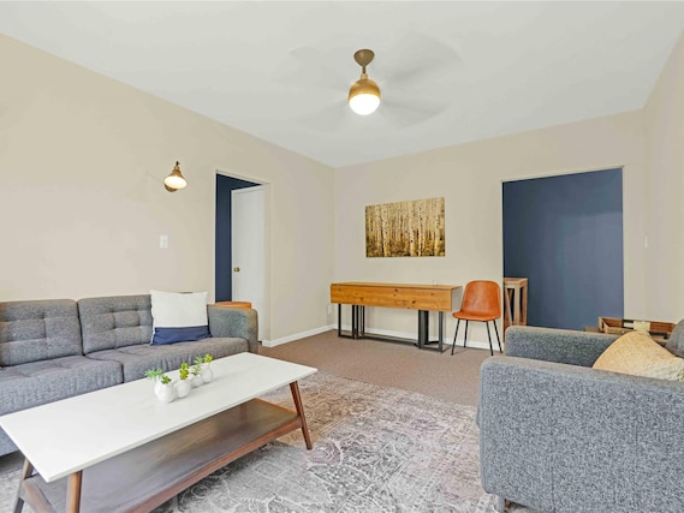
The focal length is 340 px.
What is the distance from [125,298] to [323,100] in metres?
2.32

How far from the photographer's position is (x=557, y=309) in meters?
5.08

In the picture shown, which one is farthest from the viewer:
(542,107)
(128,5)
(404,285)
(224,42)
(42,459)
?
(404,285)

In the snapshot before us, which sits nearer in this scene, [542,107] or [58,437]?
[58,437]

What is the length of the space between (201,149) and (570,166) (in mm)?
3791

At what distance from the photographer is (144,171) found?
2863mm

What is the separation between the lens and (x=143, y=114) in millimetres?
2853

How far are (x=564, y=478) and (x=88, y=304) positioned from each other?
2.81 metres

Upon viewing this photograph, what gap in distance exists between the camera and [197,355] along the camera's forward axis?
2.31 m

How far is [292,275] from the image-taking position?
14.6 ft

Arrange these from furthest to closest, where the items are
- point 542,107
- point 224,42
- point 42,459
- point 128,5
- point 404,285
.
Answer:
point 404,285, point 542,107, point 224,42, point 128,5, point 42,459

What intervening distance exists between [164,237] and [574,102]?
390cm

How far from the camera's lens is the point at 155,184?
294 cm

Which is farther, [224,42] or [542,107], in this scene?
[542,107]

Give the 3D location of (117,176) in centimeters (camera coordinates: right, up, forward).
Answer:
(-184, 66, 268)

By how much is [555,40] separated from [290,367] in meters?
2.66

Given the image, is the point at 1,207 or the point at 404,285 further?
the point at 404,285

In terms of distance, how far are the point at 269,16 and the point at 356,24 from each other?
20.3 inches

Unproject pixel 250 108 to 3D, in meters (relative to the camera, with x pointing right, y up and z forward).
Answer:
(-0.87, 1.40, 3.18)

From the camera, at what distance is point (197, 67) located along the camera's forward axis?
8.18ft

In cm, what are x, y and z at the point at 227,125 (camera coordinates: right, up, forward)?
(-123, 140, 357)

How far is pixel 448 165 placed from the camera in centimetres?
433

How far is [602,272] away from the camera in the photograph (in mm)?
4731
